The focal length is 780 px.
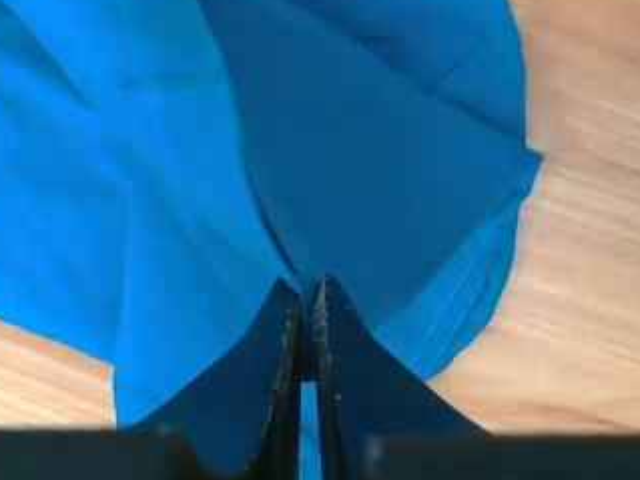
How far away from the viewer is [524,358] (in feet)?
0.961

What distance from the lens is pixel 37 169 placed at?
0.930 ft

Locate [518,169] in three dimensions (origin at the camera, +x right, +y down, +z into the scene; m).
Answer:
(0.068, -0.024, 0.267)

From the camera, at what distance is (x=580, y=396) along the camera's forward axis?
11.57 inches

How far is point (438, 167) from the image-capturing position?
25.8 cm

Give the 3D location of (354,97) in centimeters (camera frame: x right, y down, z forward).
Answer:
(1.1, -4.8, 25.9)

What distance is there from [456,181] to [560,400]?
98mm

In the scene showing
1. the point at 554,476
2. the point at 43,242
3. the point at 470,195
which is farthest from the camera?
the point at 43,242

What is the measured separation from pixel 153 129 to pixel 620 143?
163 millimetres

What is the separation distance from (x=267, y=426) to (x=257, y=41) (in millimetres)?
196

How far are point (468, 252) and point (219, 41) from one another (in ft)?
0.360

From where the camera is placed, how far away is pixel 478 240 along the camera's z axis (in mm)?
268

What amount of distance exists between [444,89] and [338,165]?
0.052 metres

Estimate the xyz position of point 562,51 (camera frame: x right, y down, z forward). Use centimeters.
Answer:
(8.4, -6.6, 26.7)

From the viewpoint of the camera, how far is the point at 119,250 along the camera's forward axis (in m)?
0.286

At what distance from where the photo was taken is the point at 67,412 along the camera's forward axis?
0.317 metres

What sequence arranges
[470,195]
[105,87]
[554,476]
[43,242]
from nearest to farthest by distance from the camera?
[554,476] < [105,87] < [470,195] < [43,242]

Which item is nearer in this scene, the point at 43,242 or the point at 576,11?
the point at 576,11

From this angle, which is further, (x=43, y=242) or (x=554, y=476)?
(x=43, y=242)

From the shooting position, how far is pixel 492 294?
0.917 feet

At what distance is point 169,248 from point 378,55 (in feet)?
0.326

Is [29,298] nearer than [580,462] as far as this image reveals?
No

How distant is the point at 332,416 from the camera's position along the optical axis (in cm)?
8.7
